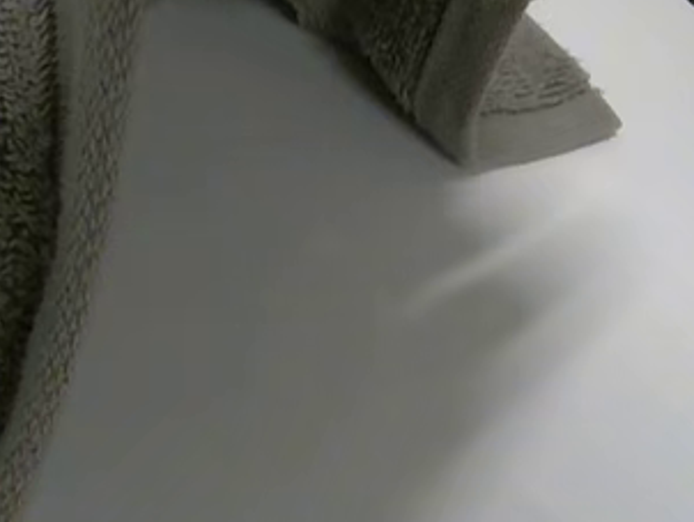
Question: Distance of the spot at (276,97) relative to the spot at (352,205) in cm?
Answer: 3.6 centimeters

Question: Out of the spot at (515,72) and the spot at (276,97), which one is the farther away?
Answer: The spot at (515,72)

Question: Depth to the spot at (403,120), please. (Unit: cm)
Answer: 23.7 centimeters

Question: So how far away from us is the spot at (162,304) in this picture in cm?
Answer: 17.0 centimeters

Question: Estimate depth: the spot at (603,373). (Unit: cm)
Answer: 21.4 centimeters

